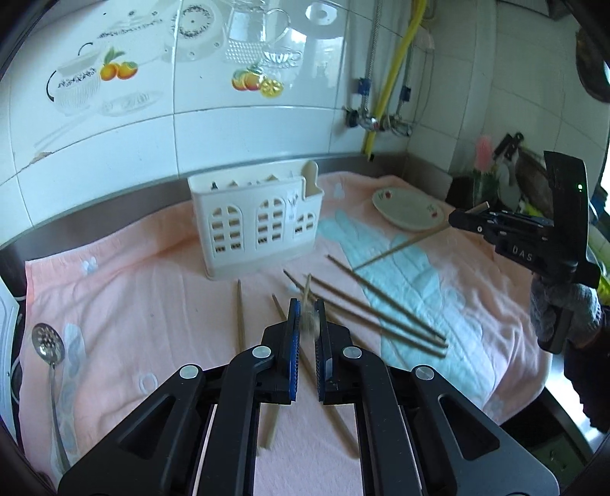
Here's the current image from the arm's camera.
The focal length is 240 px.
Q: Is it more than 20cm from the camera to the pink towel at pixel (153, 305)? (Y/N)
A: Y
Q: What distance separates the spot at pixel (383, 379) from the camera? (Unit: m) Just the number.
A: 0.060
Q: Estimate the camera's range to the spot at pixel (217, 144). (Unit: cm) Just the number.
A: 36.3
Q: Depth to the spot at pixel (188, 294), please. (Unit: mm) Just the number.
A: 297
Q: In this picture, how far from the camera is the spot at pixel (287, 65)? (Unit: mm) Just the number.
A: 335
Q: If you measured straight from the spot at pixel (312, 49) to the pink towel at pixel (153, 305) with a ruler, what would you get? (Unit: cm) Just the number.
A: 51.6
